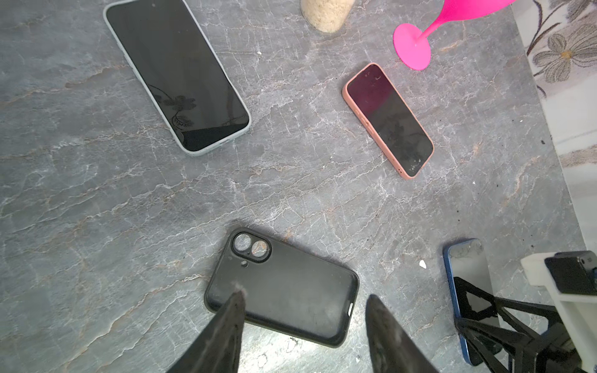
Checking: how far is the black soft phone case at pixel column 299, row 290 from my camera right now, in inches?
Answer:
8.6
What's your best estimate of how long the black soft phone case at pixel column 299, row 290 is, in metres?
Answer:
0.153
